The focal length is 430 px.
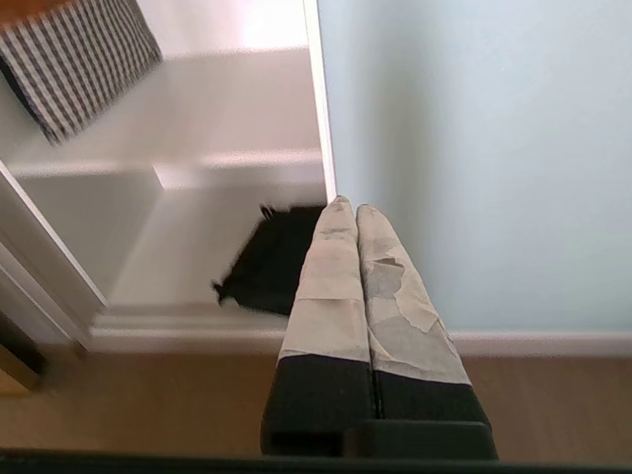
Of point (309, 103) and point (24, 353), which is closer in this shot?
point (309, 103)

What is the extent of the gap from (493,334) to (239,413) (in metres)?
0.61

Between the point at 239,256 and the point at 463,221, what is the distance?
0.61 m

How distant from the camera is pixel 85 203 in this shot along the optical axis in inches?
41.42

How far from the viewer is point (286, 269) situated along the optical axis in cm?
104.8

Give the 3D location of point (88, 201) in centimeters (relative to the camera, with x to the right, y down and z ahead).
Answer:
(-57.4, -9.0, 106.3)

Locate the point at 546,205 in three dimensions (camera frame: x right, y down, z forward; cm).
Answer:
(38.6, -5.3, 70.9)

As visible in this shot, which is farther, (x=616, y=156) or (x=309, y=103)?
(x=309, y=103)

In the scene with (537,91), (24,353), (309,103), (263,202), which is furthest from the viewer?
(263,202)

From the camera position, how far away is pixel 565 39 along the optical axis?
536mm

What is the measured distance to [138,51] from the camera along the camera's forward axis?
100.7 cm

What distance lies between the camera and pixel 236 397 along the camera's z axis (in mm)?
1003

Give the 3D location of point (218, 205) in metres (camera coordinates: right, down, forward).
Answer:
(-0.320, -0.102, 1.387)

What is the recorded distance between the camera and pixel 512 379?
39.00 inches

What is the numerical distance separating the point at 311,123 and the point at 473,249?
0.39 metres

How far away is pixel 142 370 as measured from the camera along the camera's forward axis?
3.504ft

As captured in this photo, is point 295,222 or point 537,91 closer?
point 537,91

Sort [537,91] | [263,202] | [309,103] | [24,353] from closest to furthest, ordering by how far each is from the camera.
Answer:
1. [537,91]
2. [309,103]
3. [24,353]
4. [263,202]

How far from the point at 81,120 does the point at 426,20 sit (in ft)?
2.41

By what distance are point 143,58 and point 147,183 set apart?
426 millimetres

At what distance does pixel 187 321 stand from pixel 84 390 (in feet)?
0.98

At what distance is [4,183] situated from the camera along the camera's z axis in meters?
0.85

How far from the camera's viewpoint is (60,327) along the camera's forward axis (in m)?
1.04
